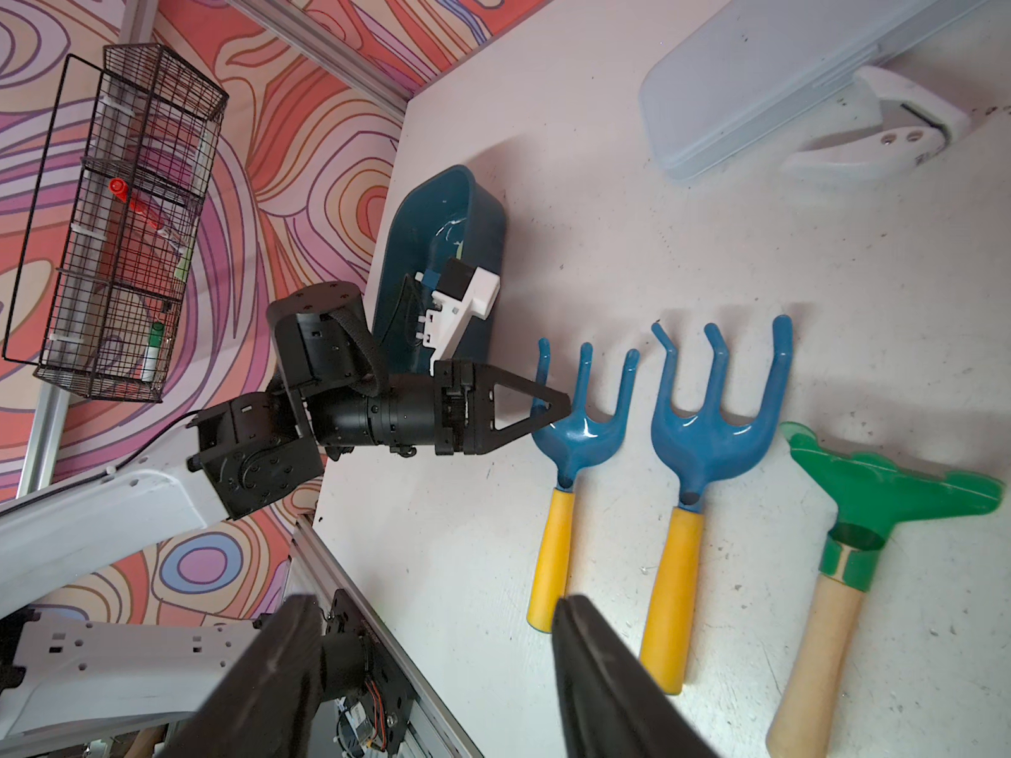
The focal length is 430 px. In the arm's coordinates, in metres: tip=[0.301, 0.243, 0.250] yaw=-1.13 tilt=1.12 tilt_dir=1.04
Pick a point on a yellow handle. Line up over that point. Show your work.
Yellow handle: pixel (555, 546)
Going straight down, the gripper lands at: (772, 585)
Gap right in the image ≈ -0.135 m
Gap up in the image ≈ 0.021 m
Image right, in the arm's axes = (cos(yaw), sin(yaw)) = (cos(-1.13), sin(-1.13)) = (0.427, -0.904)
Image up, in the arm's axes = (-sin(yaw), cos(yaw)) = (0.904, 0.427)
Move = gap right × image right + gap up × image up = -0.135 × (0.427, -0.904) + 0.021 × (0.904, 0.427) = (-0.039, 0.131) m
Goal = tip + move = (0.301, 0.243) + (-0.039, 0.131) = (0.262, 0.374) m
Distance to move = √((-0.039)² + 0.131²) = 0.137 m
Lined up before the move (within 0.02 m)? 0.137 ≥ 0.02, so no
